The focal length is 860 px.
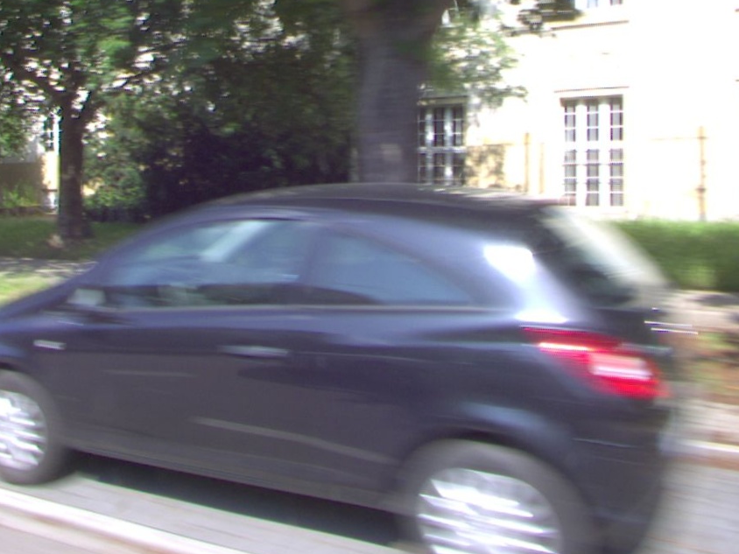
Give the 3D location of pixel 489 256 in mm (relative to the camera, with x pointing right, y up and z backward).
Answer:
(436, 76, -3328)

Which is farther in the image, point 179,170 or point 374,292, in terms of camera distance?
point 179,170

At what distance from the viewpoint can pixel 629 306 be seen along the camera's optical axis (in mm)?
3372

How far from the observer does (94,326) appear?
4023 millimetres

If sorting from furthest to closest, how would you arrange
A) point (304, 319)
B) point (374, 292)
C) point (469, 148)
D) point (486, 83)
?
1. point (469, 148)
2. point (486, 83)
3. point (374, 292)
4. point (304, 319)

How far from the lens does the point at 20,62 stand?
17.7 meters

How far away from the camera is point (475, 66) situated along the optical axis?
2492cm

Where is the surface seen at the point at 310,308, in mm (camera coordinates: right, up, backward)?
(-259, -126, -3668)

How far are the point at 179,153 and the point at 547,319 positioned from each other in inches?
791

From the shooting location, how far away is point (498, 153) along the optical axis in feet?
81.2

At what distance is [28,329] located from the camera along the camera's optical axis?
13.9ft

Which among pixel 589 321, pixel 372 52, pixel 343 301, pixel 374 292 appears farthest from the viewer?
pixel 372 52

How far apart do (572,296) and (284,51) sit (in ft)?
44.7

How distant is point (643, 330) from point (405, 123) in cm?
478

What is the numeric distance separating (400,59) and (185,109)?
14.8m

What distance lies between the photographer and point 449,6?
7.71 m

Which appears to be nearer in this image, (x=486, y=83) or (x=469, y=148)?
(x=486, y=83)

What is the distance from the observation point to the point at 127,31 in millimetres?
11652

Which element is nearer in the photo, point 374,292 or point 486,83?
point 374,292

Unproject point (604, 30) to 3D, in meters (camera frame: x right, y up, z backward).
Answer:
(6.20, 6.37, -23.53)

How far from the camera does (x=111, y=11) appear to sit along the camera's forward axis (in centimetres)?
1170

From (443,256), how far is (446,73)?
18342mm

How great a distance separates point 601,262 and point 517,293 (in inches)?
25.2
